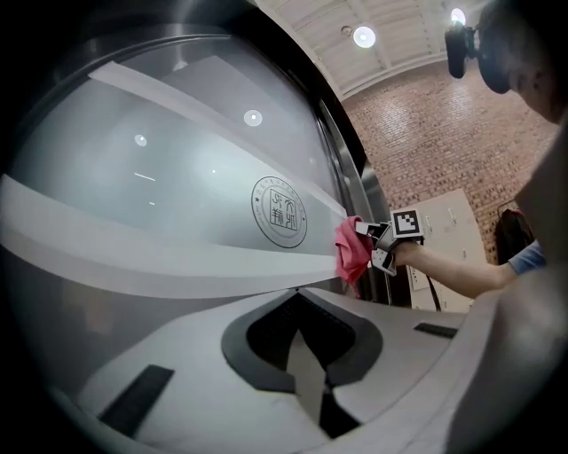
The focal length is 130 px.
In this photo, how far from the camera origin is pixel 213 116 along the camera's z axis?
0.483 feet

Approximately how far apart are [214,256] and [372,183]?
5.455ft

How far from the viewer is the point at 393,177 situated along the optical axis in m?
1.659

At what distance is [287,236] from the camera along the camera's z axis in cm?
20.8

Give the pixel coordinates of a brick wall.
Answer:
(426,133)

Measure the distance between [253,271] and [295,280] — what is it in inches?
2.98

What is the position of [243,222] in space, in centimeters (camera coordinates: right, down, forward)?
(-5.4, -0.4, 15.3)

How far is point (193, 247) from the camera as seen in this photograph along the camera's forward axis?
10.4cm

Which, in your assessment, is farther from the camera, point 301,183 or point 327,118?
point 327,118

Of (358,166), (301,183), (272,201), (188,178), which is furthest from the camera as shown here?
(358,166)

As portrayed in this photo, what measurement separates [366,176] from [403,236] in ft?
4.820

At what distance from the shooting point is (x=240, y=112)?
194 mm

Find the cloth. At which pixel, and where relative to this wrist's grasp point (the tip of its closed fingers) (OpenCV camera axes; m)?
(351,248), offset (0.145, 0.004, 0.204)

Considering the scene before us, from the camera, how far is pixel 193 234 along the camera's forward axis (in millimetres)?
107

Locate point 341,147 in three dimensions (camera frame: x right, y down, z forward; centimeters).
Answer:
(24.4, -37.0, 55.6)

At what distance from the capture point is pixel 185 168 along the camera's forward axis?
11.1cm

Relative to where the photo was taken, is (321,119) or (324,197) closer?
(324,197)

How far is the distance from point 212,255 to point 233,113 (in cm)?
23.2

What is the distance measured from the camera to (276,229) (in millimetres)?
193
